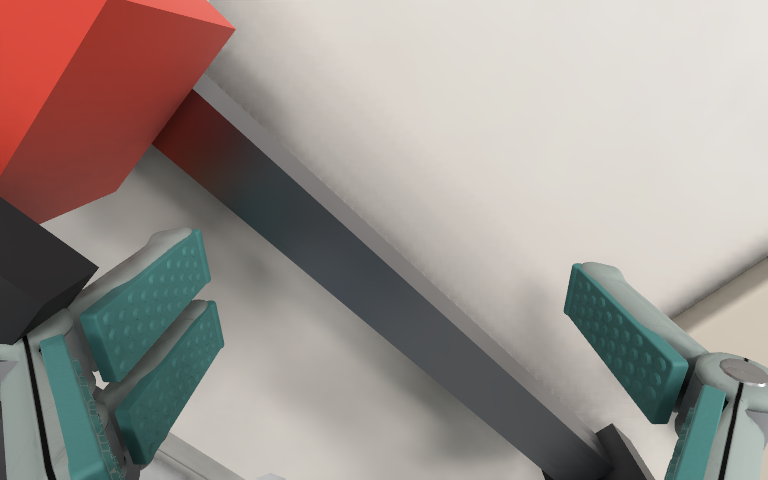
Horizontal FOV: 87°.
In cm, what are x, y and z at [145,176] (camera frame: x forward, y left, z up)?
(17.6, 10.4, 2.8)

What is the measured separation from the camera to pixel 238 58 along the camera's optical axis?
0.157 meters

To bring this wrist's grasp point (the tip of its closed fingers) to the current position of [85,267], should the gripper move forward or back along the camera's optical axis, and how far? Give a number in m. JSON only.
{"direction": "back", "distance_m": 0.052}

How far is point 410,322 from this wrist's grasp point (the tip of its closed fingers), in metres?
0.031

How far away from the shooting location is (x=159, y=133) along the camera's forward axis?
0.131 meters

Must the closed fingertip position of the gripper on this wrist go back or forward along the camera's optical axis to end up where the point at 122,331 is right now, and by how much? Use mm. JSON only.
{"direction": "back", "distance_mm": 42}

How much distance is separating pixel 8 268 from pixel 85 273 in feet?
0.038

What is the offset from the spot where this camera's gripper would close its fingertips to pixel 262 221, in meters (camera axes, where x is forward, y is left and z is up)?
(0.010, 0.045, 0.023)

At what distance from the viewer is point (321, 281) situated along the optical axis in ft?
0.495

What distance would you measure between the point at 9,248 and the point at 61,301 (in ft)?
0.042

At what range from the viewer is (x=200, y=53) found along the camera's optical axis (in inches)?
4.39

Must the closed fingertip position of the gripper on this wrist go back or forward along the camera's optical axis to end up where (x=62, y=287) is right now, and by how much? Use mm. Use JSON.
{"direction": "back", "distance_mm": 59}

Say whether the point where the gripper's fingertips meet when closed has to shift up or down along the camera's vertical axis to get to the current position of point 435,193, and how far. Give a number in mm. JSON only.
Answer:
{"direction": "up", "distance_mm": 37}

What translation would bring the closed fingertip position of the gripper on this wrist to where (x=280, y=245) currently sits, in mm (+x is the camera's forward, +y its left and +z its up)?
(14, 39, 15)

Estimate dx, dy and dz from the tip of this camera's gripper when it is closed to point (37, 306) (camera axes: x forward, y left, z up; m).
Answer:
(-0.063, 0.061, 0.005)

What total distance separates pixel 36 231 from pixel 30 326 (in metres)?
0.018

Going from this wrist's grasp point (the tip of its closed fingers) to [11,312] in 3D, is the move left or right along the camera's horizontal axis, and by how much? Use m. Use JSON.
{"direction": "left", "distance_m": 0.066}

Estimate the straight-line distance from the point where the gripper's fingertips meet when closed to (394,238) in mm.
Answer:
56

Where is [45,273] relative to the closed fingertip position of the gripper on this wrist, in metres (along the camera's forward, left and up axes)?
(-0.059, 0.063, 0.011)

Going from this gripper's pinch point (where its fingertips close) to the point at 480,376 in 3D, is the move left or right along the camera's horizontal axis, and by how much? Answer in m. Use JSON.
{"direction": "right", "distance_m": 0.038}
